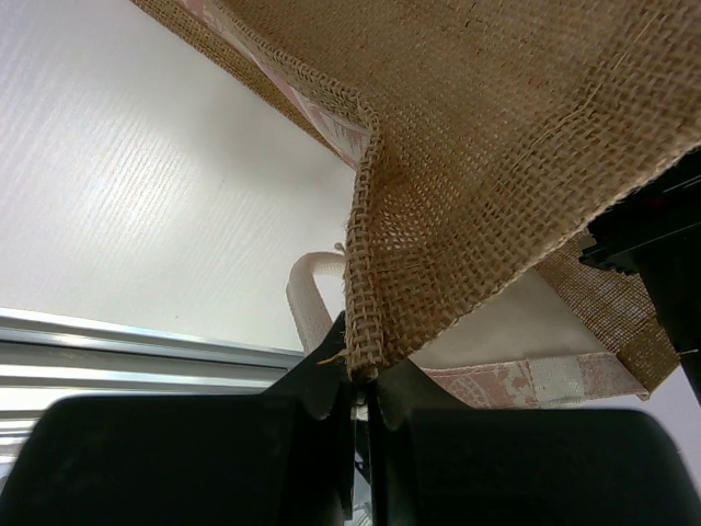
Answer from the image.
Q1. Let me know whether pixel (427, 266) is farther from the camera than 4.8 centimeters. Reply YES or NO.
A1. YES

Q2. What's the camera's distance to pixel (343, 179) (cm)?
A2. 36.0 centimeters

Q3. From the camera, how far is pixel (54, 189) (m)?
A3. 0.236 meters

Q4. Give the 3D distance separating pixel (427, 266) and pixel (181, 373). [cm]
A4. 33.2 centimeters

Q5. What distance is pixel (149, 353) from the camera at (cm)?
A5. 34.0 centimeters

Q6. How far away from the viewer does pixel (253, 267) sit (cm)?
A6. 35.6 centimeters

